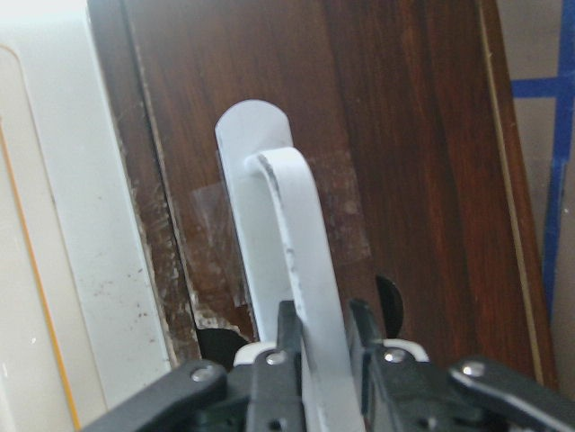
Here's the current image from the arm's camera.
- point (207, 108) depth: 17.8 cm
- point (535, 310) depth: 23.9 cm
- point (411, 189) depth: 21.4 cm
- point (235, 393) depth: 10.4 cm
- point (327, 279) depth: 13.9 cm
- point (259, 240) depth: 16.1 cm
